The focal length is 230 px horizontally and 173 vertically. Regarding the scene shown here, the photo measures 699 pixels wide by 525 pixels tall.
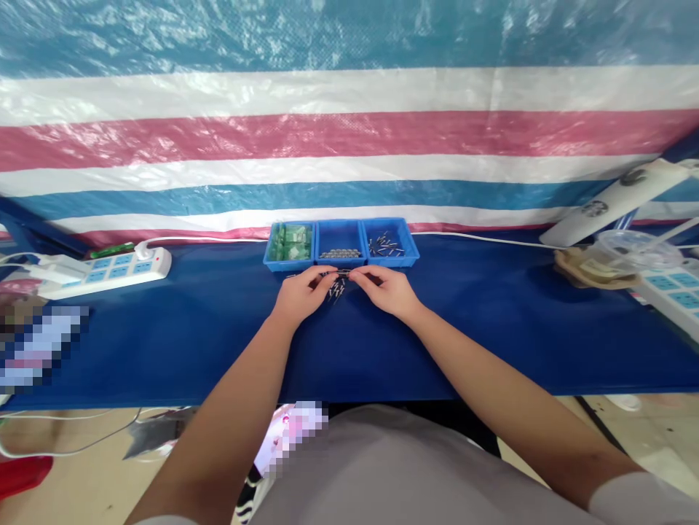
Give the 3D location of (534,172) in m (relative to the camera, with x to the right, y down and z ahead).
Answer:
(0.309, -0.201, 0.413)

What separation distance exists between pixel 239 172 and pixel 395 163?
270mm

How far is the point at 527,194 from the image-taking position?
45.2 cm

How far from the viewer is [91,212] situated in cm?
40.5

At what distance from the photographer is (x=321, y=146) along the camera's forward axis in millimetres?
359

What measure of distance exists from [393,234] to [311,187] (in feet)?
0.739

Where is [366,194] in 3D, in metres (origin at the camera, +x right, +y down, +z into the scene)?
(0.032, -0.180, 0.459)

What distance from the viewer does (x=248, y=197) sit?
428 millimetres

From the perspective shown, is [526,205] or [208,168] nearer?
[208,168]

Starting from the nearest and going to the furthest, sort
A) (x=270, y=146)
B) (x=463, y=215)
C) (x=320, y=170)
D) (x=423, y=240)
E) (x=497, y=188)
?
(x=270, y=146), (x=320, y=170), (x=497, y=188), (x=463, y=215), (x=423, y=240)

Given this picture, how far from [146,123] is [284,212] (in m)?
0.265

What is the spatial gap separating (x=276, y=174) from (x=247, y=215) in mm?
142

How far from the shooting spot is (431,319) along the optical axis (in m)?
0.340

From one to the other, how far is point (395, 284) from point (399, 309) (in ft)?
0.162

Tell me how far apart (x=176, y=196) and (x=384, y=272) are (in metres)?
0.417

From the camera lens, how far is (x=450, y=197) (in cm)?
47.3

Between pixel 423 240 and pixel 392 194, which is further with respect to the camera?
pixel 423 240

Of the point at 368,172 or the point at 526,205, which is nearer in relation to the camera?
the point at 368,172

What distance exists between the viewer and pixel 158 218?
46.1 centimetres

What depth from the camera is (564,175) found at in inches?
16.83

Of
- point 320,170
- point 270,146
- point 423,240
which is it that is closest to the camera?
point 270,146

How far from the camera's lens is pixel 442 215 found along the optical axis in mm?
524

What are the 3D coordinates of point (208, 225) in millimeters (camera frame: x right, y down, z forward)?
(-306, -107, 473)
